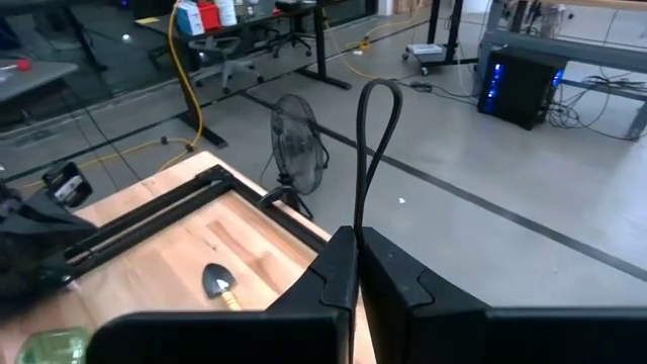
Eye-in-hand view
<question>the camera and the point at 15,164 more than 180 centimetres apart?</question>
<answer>Yes</answer>
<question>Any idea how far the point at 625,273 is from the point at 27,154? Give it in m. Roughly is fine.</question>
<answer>4.06</answer>
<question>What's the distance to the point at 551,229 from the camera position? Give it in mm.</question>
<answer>1772</answer>
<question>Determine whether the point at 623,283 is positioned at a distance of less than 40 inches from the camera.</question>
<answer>No</answer>
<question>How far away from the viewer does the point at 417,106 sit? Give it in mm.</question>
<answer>3017</answer>
